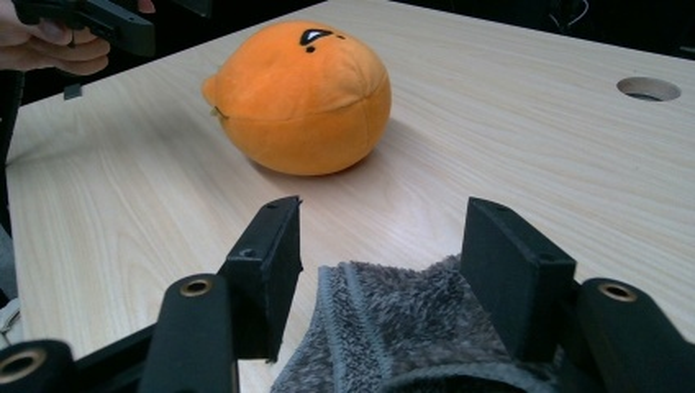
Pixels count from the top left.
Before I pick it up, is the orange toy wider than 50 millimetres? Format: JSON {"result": true}
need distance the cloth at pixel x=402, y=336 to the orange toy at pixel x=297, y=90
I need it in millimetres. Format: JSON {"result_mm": 156}
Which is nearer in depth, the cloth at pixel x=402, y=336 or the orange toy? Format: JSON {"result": "cloth"}
